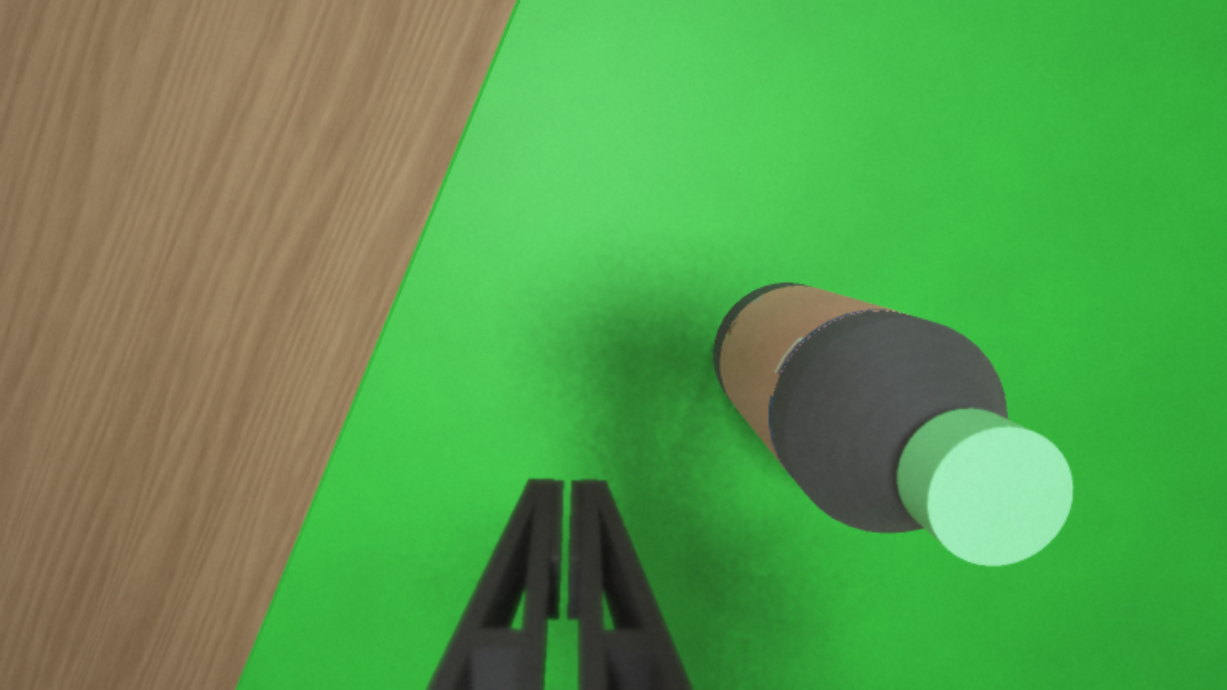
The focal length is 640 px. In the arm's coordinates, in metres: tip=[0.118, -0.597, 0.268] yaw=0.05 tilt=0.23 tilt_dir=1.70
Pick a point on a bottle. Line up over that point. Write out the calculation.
Bottle: pixel (891, 422)
Going straight down, the gripper lands at: (580, 320)
Offset right in the image ≈ 0.074 m
Offset up in the image ≈ -0.002 m
Image right, in the arm's axes = (cos(yaw), sin(yaw)) = (cos(0.05), sin(0.05)) = (0.999, 0.050)
Image up, in the arm's axes = (-sin(yaw), cos(yaw)) = (-0.050, 0.999)
Move = offset right × image right + offset up × image up = 0.074 × (0.999, 0.050) + (-0.002) × (-0.050, 0.999) = (0.074, 0.002) m
Target = tip + move = (0.118, -0.597) + (0.074, 0.002) = (0.192, -0.595) m
Length of the move = √(0.074² + 0.002²) = 0.074 m
Lined up before the move (within 0.02 m)? 0.074 ≥ 0.02, so no
